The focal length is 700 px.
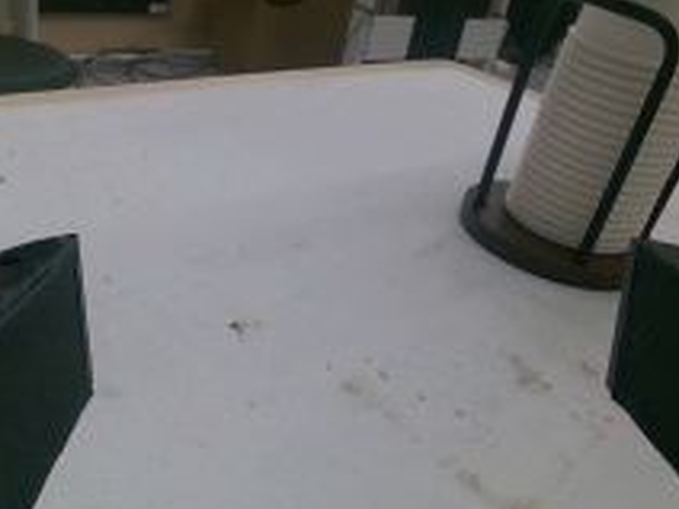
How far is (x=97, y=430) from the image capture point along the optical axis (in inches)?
8.07

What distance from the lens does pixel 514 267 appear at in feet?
1.182

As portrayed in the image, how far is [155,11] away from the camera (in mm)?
2827

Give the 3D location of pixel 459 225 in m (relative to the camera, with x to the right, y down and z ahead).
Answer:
(0.065, -0.016, 0.391)

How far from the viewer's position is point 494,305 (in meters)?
0.323

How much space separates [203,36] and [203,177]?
2812 mm

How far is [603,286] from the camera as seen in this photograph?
0.355m

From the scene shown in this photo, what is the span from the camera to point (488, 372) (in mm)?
275

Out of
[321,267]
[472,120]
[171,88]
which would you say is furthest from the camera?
[472,120]

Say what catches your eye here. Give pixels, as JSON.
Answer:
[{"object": "thin black metal wire holder", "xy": [642, 145]}]

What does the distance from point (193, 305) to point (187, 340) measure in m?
0.024

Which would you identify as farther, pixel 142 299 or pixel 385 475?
pixel 142 299

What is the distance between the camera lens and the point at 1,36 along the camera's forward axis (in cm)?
124.6

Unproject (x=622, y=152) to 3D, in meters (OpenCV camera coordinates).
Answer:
(0.129, -0.047, 0.329)

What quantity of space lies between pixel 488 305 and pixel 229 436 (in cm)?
15.1

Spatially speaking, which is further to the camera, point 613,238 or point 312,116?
point 312,116

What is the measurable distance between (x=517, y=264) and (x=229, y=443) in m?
0.200

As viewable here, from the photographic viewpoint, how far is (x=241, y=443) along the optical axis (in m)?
0.214
